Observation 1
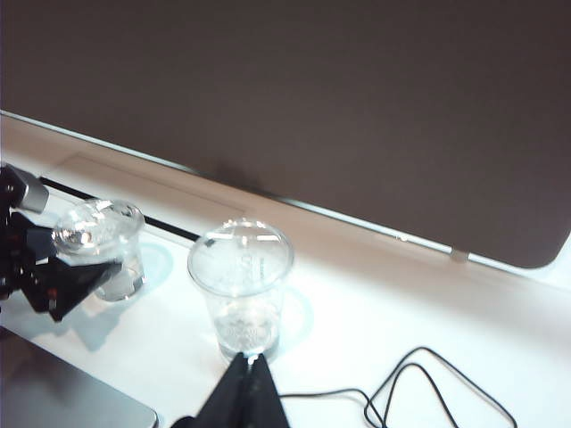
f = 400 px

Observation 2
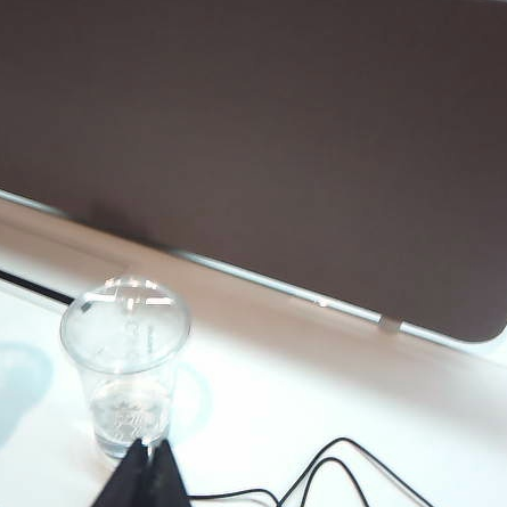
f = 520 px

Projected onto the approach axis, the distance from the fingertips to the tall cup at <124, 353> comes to 212 millimeters.
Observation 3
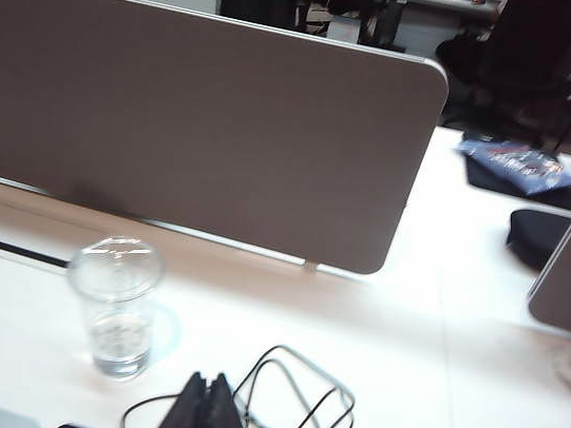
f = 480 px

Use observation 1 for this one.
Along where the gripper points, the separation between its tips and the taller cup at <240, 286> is 194 millimeters.
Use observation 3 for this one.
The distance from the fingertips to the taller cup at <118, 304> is 387 millimeters.
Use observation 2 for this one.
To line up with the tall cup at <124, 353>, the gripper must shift left.
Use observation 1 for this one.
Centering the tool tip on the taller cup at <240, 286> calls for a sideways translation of 37 millimeters left.
